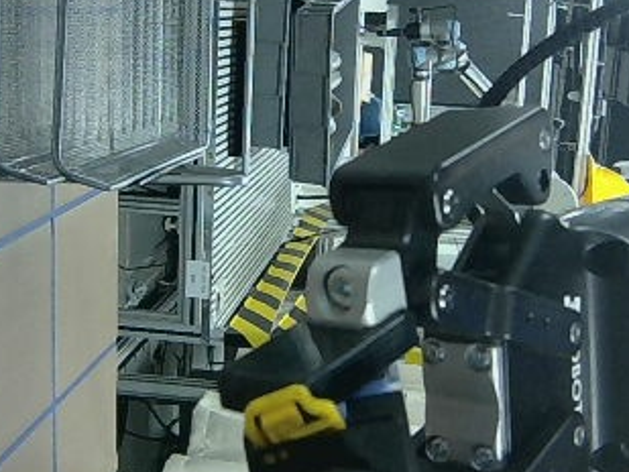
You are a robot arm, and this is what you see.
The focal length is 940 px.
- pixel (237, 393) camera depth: 18.7 centimeters.
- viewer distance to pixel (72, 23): 73.3 centimeters.
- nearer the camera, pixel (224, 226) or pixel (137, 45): Pixel (137, 45).
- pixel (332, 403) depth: 17.8 centimeters.
